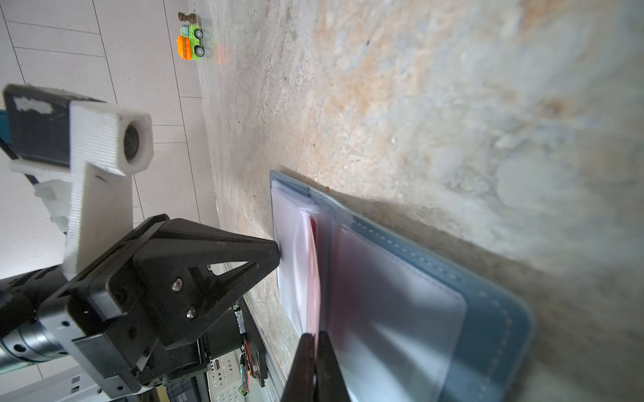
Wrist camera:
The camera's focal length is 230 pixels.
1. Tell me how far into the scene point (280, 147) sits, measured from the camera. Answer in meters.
Around 0.165 meters.
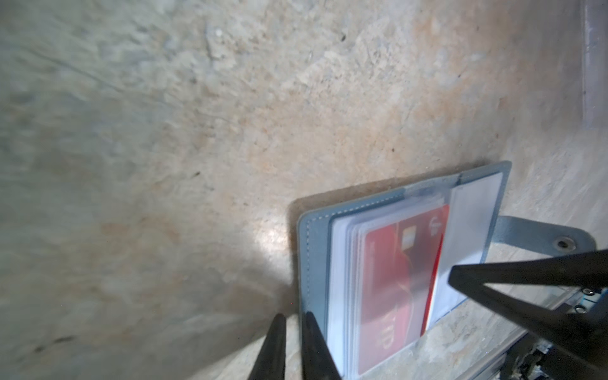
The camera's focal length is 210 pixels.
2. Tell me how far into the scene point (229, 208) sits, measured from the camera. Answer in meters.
Around 0.075 meters.
